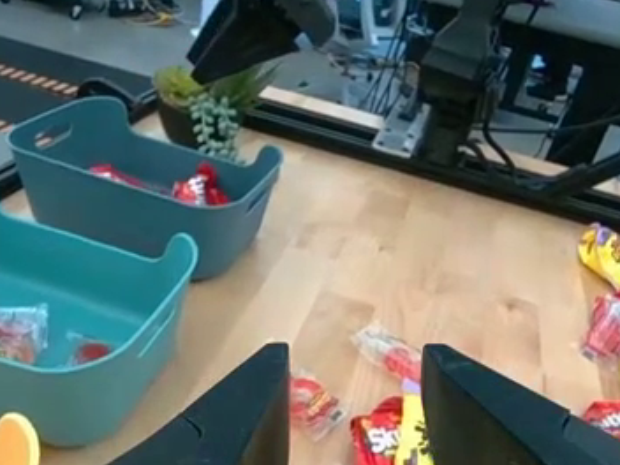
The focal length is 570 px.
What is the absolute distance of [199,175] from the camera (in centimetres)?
53.6

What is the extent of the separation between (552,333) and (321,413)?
0.238 metres

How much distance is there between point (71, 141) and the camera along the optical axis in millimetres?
524

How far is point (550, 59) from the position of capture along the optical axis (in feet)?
3.531

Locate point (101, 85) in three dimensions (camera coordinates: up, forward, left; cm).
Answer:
(17.5, 69.6, 25.0)

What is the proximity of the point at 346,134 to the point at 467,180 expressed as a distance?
166 mm

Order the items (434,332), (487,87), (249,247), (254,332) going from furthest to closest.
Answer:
(487,87) → (249,247) → (434,332) → (254,332)

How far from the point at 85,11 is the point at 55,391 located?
461.0 centimetres

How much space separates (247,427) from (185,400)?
309 mm

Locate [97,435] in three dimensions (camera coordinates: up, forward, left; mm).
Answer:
(-114, 313, 119)

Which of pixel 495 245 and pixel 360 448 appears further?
pixel 495 245

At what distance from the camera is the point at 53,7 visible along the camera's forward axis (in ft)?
13.932

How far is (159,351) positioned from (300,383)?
9.5cm

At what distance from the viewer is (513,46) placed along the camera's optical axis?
1090 mm

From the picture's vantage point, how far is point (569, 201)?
68.6cm

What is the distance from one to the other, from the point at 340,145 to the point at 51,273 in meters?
0.417

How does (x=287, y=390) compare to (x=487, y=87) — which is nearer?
(x=287, y=390)

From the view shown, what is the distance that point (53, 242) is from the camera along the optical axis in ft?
1.322

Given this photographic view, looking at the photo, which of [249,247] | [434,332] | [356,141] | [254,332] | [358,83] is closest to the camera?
[254,332]

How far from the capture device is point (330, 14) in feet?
1.183

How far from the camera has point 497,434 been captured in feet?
0.239

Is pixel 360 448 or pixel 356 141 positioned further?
pixel 356 141

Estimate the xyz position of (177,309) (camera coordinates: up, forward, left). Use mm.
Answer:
(-47, 350, 82)
